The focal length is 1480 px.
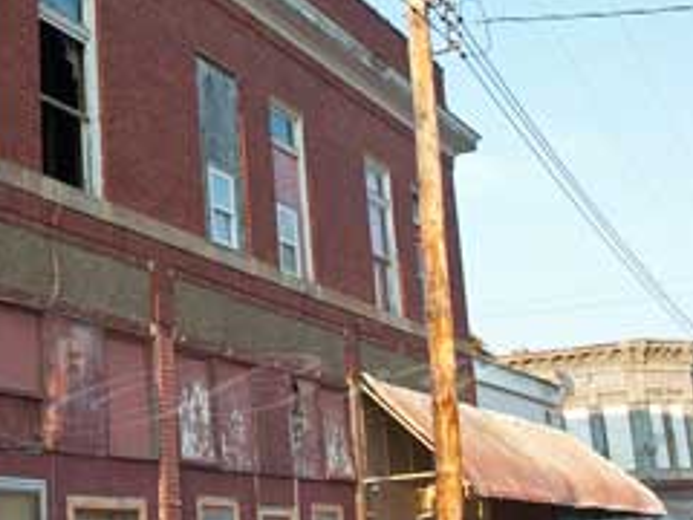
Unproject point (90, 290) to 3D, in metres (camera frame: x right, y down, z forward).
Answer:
(-2.64, 0.32, 15.21)

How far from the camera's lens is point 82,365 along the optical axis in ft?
49.0

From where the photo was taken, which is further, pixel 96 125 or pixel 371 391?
pixel 371 391

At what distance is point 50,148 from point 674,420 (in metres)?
41.1

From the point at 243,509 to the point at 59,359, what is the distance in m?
4.34

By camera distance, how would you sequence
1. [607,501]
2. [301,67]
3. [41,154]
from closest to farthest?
1. [41,154]
2. [301,67]
3. [607,501]

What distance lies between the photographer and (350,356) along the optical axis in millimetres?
21892

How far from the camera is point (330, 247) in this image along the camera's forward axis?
21840mm

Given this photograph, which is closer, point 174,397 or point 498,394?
point 174,397

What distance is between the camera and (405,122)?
25808 mm

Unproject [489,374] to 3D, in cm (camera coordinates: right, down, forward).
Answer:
(257, 206, 2792)

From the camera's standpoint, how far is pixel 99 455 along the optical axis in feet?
49.3

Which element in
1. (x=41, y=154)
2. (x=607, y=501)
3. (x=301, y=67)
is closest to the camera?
(x=41, y=154)

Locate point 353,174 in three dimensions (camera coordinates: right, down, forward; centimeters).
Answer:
(11, -132, 2311)

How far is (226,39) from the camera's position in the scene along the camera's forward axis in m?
19.5

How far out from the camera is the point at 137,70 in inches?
667

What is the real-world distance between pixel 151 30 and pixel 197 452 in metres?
4.99

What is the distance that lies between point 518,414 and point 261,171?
1121 cm

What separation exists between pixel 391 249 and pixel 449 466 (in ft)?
31.7

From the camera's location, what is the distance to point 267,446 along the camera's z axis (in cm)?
1882

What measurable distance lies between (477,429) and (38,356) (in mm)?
11242

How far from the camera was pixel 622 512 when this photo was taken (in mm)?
28731

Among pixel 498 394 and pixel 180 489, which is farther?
pixel 498 394
